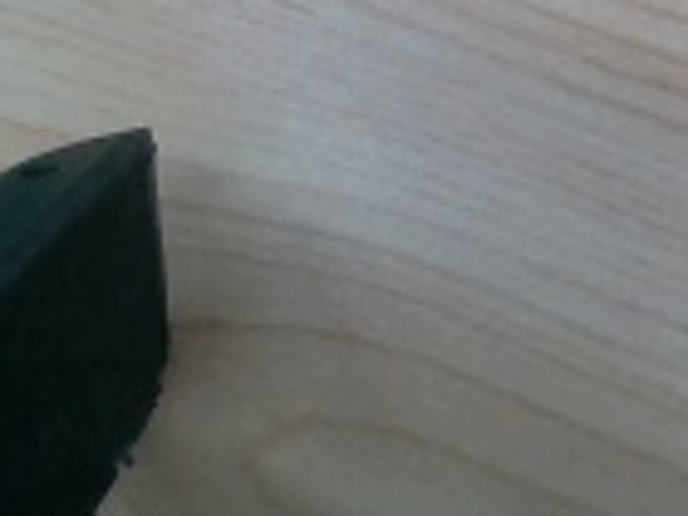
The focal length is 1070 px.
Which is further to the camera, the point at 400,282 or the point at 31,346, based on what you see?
the point at 400,282

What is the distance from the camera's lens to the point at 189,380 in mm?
103

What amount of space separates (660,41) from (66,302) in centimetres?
6.8

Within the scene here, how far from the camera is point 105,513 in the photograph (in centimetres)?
10.0

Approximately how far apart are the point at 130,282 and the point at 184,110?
3.4 cm

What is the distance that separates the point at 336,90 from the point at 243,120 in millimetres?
10

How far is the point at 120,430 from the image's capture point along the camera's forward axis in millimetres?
85

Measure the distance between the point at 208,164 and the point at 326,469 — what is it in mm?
34

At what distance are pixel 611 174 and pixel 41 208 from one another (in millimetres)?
56

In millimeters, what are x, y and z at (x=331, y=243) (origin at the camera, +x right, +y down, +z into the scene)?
(-1, -2, 107)

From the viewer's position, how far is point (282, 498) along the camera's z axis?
0.098 meters

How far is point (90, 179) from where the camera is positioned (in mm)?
81

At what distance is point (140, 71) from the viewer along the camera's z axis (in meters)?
0.117

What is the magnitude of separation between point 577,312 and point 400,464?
0.022 m

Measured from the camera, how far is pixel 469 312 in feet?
0.335

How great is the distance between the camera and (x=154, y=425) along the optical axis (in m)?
0.102

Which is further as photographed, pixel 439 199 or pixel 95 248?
pixel 439 199

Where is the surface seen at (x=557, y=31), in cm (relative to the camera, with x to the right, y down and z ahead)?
(2.3, -2.4, 11.2)

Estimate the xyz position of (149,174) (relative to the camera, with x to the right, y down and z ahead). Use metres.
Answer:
(-0.015, -0.007, 0.089)

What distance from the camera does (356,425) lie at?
10.0 centimetres

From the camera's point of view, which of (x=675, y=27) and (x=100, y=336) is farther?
(x=675, y=27)
